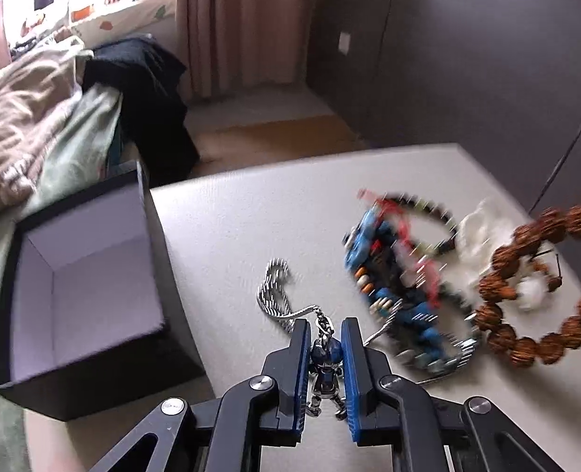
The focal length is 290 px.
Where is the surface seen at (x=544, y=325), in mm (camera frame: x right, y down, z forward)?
(185, 64, 143)

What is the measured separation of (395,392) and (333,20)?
1450mm

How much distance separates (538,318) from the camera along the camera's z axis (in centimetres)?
14.8

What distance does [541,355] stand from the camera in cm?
10.2

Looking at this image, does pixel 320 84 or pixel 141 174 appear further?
pixel 320 84

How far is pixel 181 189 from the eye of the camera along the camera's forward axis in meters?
0.23

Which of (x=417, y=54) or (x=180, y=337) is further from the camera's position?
(x=417, y=54)

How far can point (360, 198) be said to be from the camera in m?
0.23

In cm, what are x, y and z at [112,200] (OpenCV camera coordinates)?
(-11.4, -2.4, 15.9)

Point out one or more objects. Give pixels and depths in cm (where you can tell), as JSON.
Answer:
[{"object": "silver chain necklace", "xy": [274, 289]}, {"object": "dark wall", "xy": [485, 43], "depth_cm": 45.6}, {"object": "beige blanket", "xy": [17, 147]}, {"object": "white table", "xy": [237, 226], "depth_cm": 20.4}, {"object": "open black box", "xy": [81, 283]}]

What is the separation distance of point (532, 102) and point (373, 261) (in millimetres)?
597

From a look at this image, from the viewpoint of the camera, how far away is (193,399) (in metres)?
0.12

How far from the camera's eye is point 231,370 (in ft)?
0.45

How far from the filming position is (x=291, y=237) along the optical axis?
19.8 cm

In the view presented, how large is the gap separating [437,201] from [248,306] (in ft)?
0.58

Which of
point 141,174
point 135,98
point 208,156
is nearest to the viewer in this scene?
point 141,174

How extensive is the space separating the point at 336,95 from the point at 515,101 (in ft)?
3.02

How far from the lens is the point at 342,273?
0.18 meters
